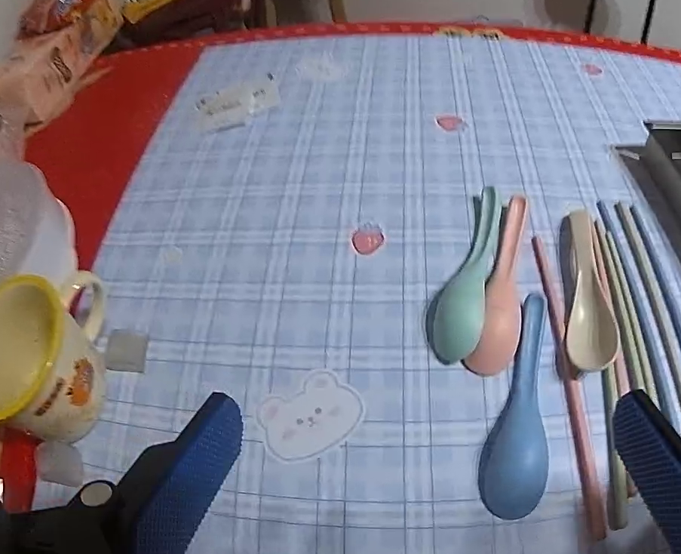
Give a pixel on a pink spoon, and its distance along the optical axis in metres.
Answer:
(499, 313), 0.284 metres

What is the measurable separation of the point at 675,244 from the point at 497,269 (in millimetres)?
170

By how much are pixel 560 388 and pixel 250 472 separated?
0.204m

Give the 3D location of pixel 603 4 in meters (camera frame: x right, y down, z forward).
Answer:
(0.734, -0.814, 1.031)

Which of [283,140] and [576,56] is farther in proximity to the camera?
[576,56]

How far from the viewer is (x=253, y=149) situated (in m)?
0.428

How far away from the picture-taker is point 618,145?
38.8 centimetres

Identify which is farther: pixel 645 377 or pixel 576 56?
pixel 576 56

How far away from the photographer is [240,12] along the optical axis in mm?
737

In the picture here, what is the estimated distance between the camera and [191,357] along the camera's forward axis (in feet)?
1.034

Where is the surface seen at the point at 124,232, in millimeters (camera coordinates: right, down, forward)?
(-198, -38, 389)

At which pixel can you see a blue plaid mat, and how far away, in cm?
(293,207), 38.0 cm

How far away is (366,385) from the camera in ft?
0.950

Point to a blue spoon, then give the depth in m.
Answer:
[518,450], 0.241 m

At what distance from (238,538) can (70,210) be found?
35.1 cm

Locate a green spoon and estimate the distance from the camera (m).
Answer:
(461, 299), 0.298 m

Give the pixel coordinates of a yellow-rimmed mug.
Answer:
(32,358)

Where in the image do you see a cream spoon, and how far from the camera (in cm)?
(591, 313), 29.3 cm

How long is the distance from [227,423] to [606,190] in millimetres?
376

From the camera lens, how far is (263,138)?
43.6 centimetres

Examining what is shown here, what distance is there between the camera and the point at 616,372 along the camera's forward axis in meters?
0.265

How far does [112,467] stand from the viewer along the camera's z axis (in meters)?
0.274

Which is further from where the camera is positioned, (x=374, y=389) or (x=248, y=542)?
(x=374, y=389)
